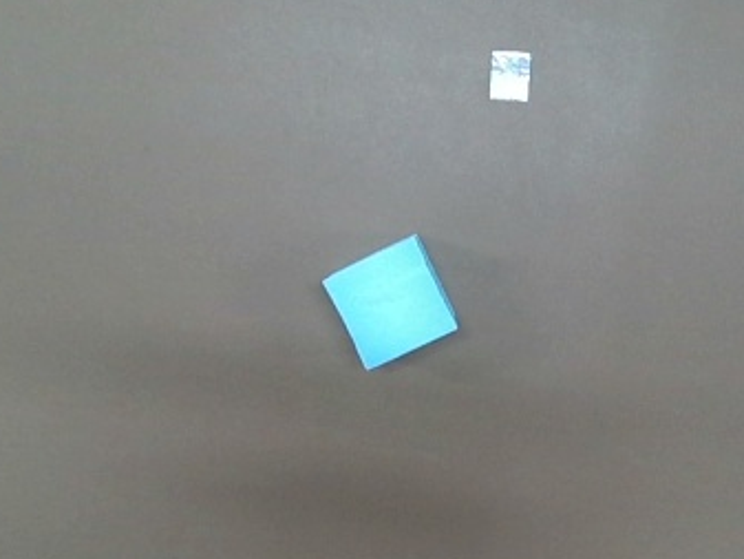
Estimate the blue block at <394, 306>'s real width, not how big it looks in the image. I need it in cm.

6.0 cm.

